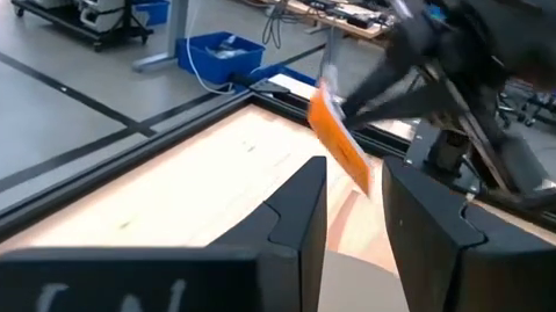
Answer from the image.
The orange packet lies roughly four inches from the fingertips.
